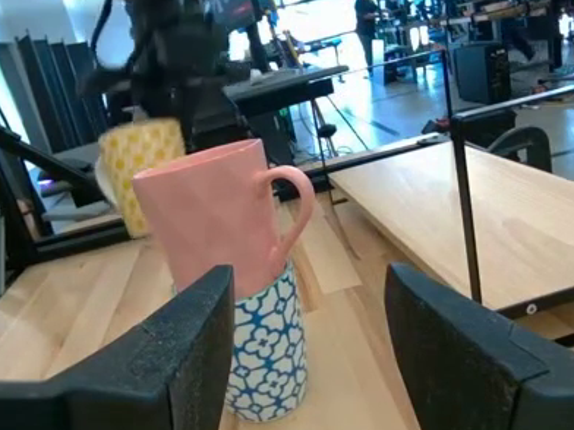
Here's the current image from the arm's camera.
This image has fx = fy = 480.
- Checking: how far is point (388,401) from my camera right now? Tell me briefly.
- Point (388,401) has a depth from the camera of 0.335 m.
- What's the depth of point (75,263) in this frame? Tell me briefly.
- Point (75,263) appears at a camera distance of 0.717 m.
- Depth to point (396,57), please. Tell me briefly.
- Along the camera's viewing axis, point (396,57) is 4.167 m out.
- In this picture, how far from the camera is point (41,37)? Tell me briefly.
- The depth at point (41,37) is 4.250 m.
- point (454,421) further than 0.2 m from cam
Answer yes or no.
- No.
